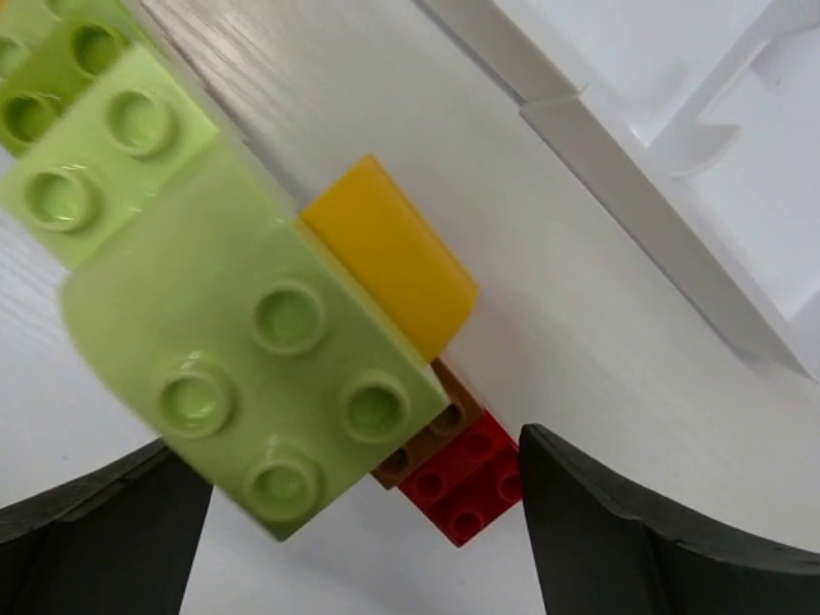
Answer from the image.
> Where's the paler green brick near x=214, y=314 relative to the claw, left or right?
Measured against the claw, the paler green brick near x=214, y=314 lies left.
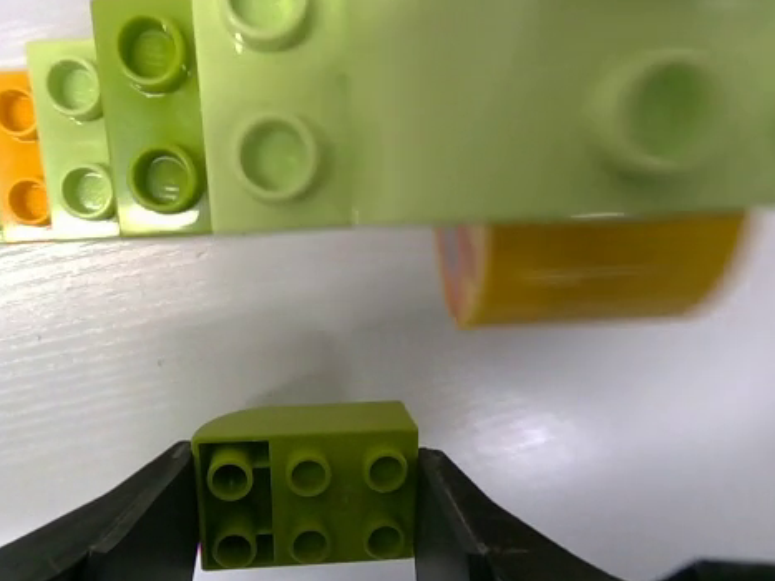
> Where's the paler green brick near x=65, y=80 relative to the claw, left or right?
Measured against the claw, the paler green brick near x=65, y=80 lies left.
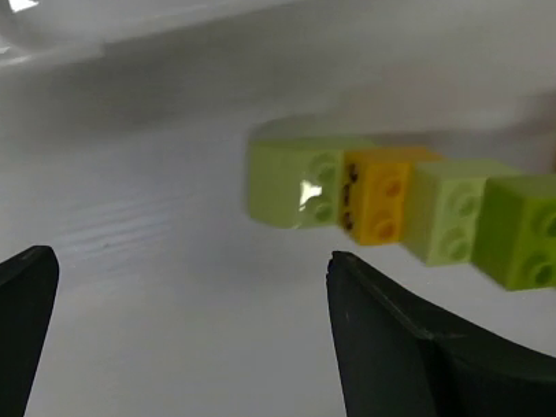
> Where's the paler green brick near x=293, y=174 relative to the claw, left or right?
Measured against the claw, the paler green brick near x=293, y=174 lies right.
